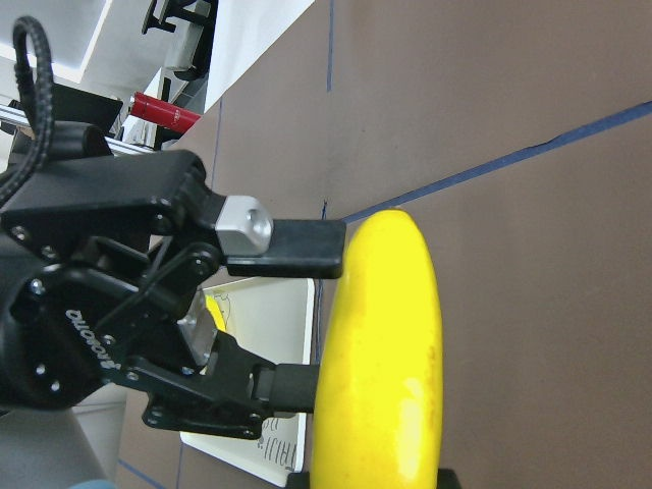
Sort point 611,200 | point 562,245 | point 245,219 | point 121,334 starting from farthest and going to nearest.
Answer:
1. point 562,245
2. point 611,200
3. point 121,334
4. point 245,219

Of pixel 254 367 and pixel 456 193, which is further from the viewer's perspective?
pixel 456 193

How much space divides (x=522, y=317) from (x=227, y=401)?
24.6 cm

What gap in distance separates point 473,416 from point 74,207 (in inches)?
13.37

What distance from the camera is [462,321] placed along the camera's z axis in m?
0.41

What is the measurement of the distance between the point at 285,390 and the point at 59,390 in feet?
0.33

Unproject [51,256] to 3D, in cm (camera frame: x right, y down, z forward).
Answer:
(-10.0, 0.5, 17.1)

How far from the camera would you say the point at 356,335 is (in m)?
0.14

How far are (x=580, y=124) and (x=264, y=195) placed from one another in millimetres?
506

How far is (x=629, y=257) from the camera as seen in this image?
0.31 meters

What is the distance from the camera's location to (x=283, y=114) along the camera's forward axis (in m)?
0.77

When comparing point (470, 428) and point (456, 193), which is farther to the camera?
point (456, 193)

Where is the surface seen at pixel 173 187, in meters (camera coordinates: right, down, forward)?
(-0.050, -0.018, 0.152)

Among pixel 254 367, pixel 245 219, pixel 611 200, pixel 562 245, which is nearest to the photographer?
pixel 245 219

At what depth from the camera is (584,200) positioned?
344mm

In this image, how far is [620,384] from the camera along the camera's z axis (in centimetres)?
30.1

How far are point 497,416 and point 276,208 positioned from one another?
0.46 metres

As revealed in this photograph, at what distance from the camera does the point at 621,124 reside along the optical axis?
0.33 meters

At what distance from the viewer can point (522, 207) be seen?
15.10 inches

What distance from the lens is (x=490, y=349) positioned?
15.01 inches

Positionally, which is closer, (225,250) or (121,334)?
(225,250)

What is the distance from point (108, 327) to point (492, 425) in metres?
0.30

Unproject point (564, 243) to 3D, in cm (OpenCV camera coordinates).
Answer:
(17.6, 0.1, 34.9)
